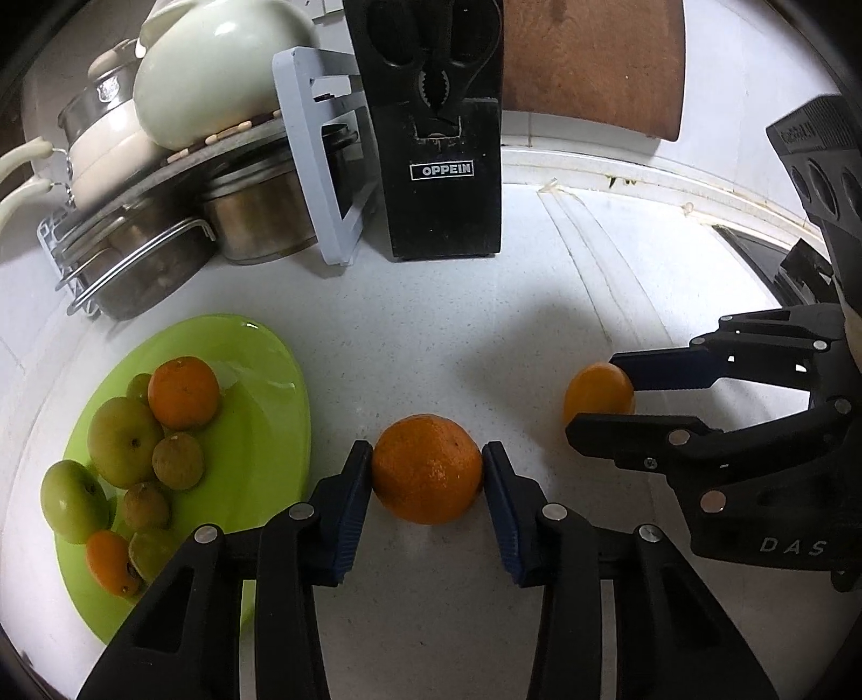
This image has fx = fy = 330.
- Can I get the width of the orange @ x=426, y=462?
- 37 mm
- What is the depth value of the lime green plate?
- 138 mm
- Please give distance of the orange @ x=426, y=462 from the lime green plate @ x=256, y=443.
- 89 mm
